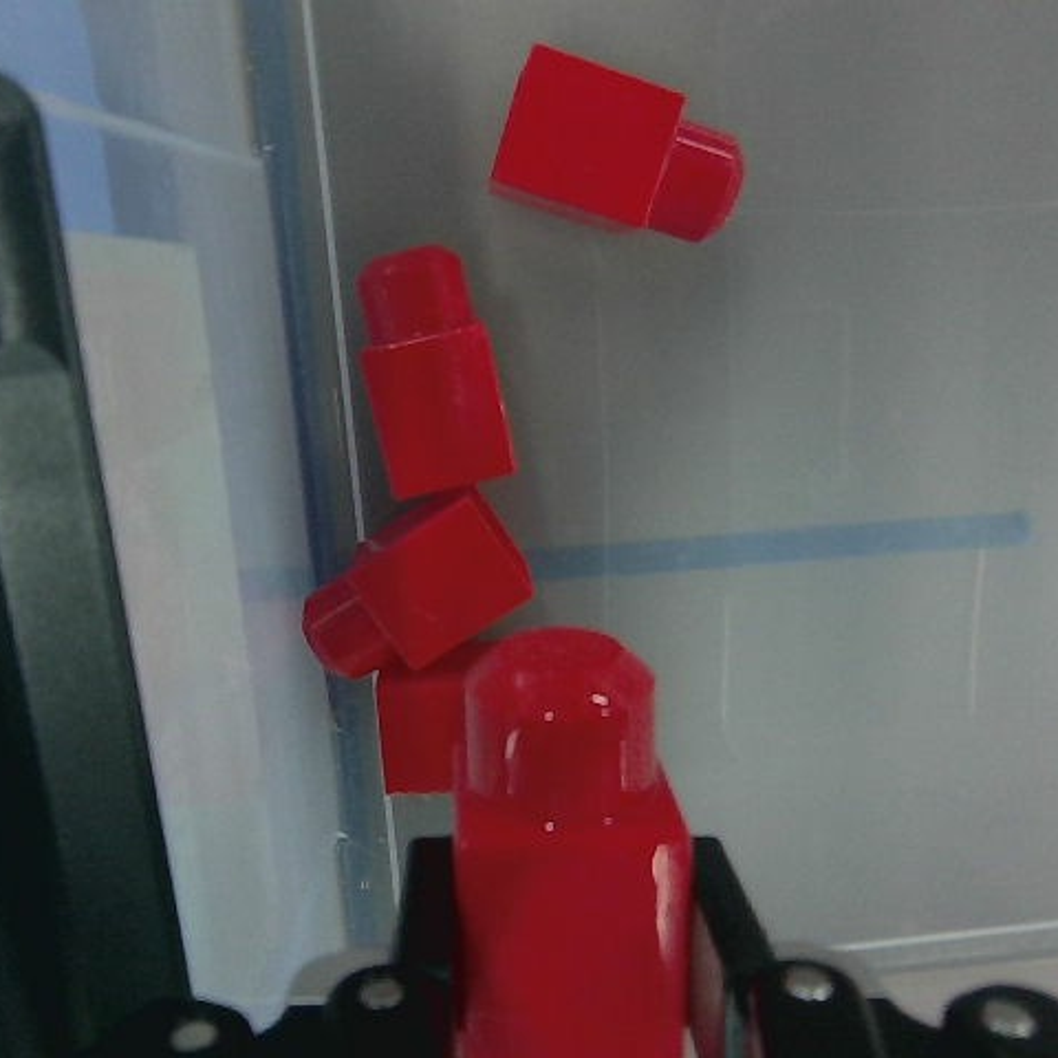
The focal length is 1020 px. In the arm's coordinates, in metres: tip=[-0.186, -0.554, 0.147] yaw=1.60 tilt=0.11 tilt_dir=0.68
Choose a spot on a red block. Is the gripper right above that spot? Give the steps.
Red block: at (556, 860)
Where the gripper would land: (563, 899)
Error right in the picture ≈ -0.003 m
Error up in the picture ≈ 0.019 m
Picture right, in the arm's axes = (cos(yaw), sin(yaw)) = (cos(1.60), sin(1.60)) = (-0.029, 1.000)
Picture up, in the arm's axes = (-sin(yaw), cos(yaw)) = (-1.000, -0.029)
Move = error right × picture right + error up × picture up = -0.003 × (-0.029, 1.000) + 0.019 × (-1.000, -0.029) = (-0.019, -0.004) m
New position = tip + move = (-0.186, -0.554) + (-0.019, -0.004) = (-0.205, -0.558) m
Length of the move = √((-0.019)² + (-0.004)²) = 0.019 m
Lined up (within 0.02 m)? 0.019 < 0.02, so yes
